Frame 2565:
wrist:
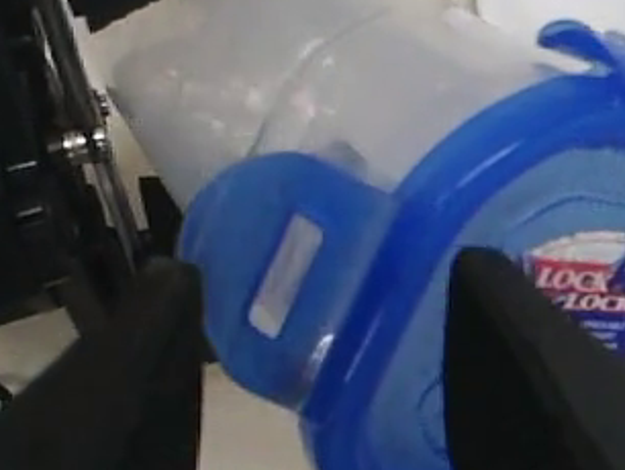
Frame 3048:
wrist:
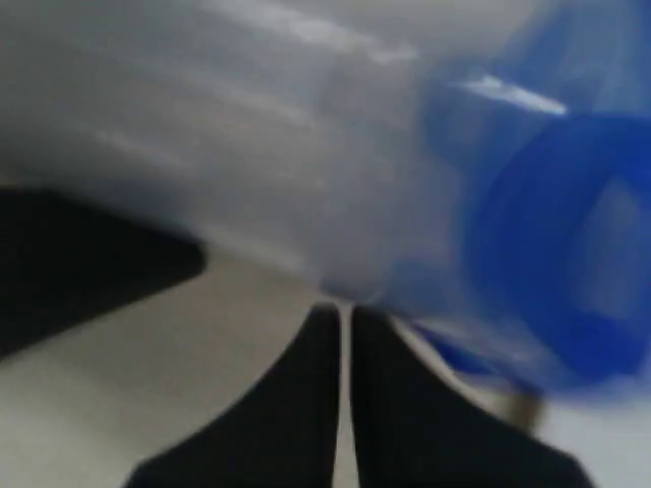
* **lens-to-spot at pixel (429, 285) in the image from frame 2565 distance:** 142 mm.
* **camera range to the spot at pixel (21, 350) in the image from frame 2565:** 345 mm.
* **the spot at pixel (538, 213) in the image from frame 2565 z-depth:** 146 mm.
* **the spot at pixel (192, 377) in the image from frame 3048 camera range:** 143 mm.
